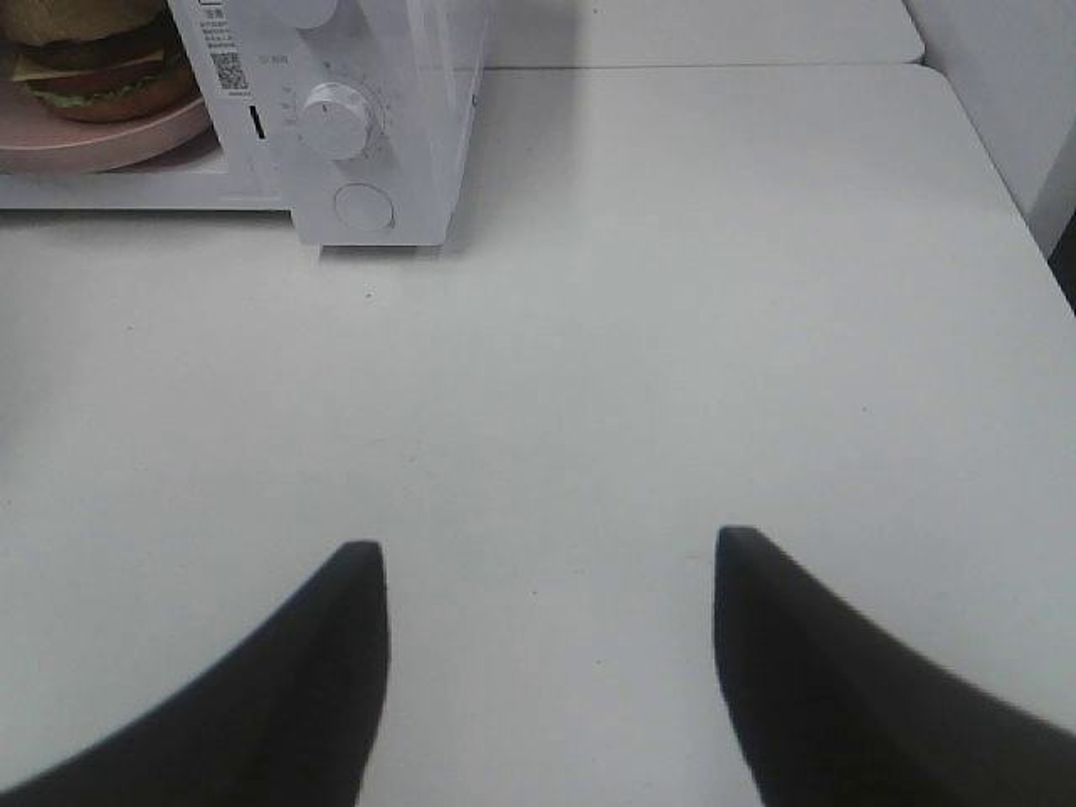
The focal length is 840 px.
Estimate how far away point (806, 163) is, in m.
0.598
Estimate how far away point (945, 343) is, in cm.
48.2
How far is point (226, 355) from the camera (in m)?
0.490
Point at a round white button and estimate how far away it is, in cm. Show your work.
Location: (363, 209)
Endpoints: (335, 207), (392, 207)
Apparent size = 392 - 335 = 57 px
Physical size ≈ 3.4 cm
Distance from the camera = focal length × physical size / apparent size = 840 × 3.4 / 57 = 50.1 cm
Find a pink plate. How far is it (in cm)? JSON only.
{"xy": [39, 142], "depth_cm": 49.8}
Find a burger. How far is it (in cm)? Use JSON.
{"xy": [94, 42], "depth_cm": 48.0}
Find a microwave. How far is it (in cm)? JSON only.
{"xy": [330, 118], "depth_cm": 43.3}
